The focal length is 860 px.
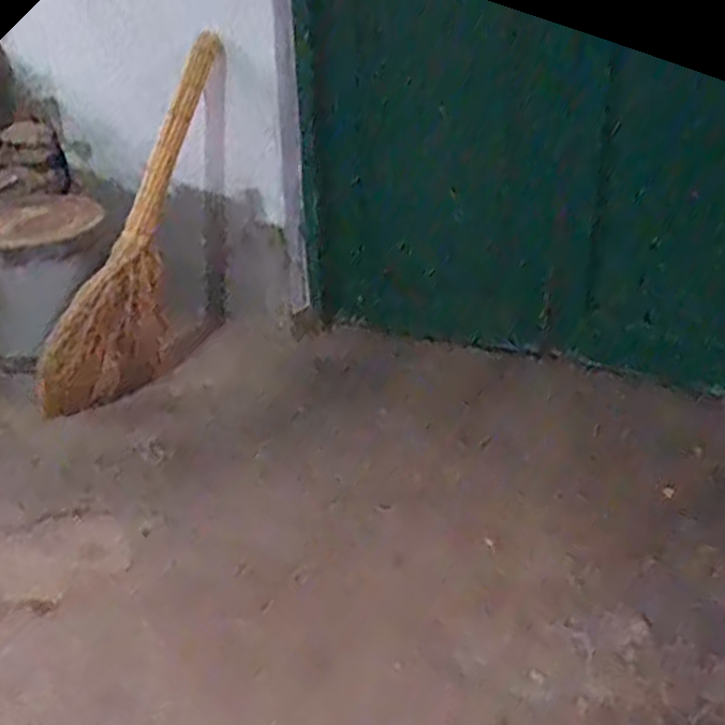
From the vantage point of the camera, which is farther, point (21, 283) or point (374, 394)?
point (21, 283)

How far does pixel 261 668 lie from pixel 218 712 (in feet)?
0.24

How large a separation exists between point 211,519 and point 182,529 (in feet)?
0.15

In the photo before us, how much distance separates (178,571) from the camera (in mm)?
1184

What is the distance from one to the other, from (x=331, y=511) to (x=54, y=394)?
54.4 cm

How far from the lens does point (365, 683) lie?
1003mm

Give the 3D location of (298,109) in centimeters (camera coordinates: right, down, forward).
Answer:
(-12.5, -49.3, 169.3)

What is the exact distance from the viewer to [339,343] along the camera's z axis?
49.11 inches

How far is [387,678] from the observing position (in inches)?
39.24

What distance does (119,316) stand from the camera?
1545 millimetres

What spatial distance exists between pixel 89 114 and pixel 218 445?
824 mm

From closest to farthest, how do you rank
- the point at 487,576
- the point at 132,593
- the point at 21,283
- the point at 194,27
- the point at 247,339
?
the point at 132,593, the point at 487,576, the point at 21,283, the point at 194,27, the point at 247,339

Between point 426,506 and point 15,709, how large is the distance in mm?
625

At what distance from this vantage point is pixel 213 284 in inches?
70.85

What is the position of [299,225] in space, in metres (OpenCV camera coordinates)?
(-0.124, -0.271, 1.712)

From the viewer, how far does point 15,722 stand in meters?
0.99

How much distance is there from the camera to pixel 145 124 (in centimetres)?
176.0

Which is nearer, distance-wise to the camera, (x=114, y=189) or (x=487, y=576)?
(x=487, y=576)

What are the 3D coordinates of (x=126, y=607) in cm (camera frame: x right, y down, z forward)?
(-31.3, 32.5, 113.6)

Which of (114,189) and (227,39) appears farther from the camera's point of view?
(114,189)

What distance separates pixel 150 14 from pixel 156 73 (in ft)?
0.36

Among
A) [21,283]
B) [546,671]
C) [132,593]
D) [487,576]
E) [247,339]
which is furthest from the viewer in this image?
[247,339]

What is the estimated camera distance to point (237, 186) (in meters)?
1.72
